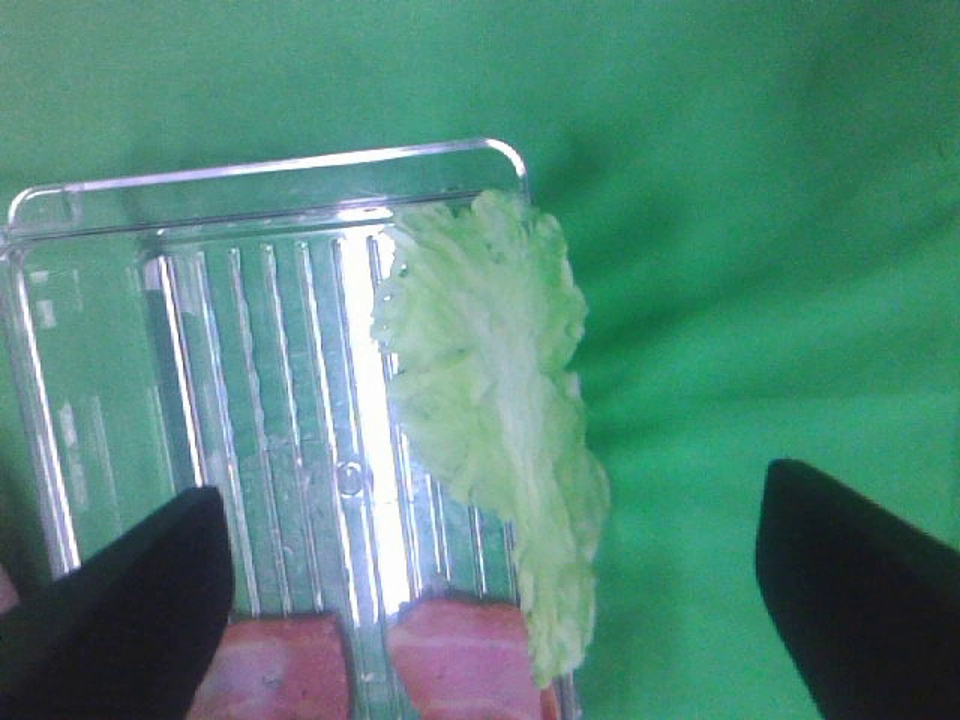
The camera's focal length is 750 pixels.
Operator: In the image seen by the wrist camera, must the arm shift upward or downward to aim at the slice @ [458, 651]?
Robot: Down
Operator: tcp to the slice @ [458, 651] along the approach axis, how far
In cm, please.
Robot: 8.4 cm
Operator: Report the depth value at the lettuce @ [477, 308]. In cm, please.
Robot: 18.1 cm
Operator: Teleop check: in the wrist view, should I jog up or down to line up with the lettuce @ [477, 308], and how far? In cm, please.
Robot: 1.3 cm up
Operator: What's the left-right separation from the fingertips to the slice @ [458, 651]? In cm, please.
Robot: 0.5 cm left
